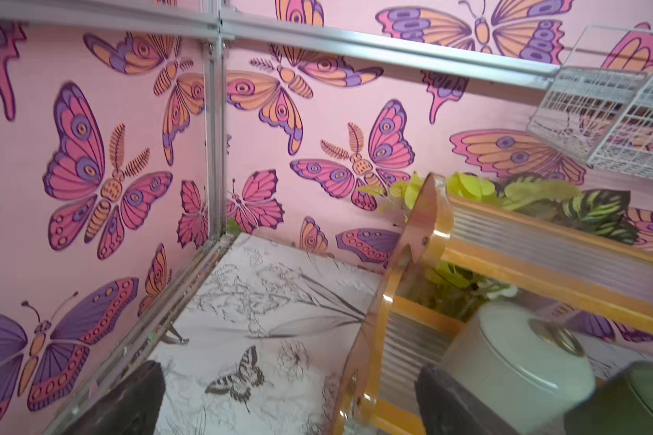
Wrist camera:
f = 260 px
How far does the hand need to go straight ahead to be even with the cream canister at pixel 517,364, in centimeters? ~5.8 cm
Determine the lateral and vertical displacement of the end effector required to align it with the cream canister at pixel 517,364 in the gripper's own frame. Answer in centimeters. right 15.5 cm, down 7.0 cm
